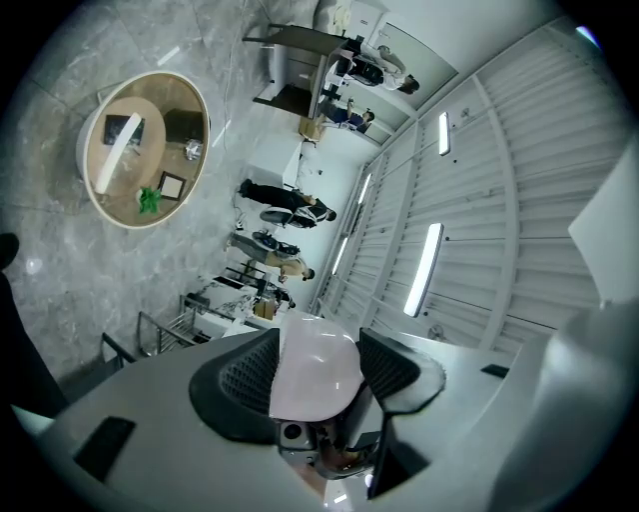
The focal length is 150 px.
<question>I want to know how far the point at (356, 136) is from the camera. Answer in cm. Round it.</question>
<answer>441 cm.</answer>
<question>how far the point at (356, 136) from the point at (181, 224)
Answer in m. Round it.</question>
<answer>5.74 m.</answer>
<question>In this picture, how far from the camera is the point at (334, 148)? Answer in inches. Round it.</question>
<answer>207 in.</answer>
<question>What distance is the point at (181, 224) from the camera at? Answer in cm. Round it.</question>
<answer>110 cm.</answer>
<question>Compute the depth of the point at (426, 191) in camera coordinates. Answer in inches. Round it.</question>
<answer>94 in.</answer>
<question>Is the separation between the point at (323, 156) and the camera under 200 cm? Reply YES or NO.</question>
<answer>NO.</answer>
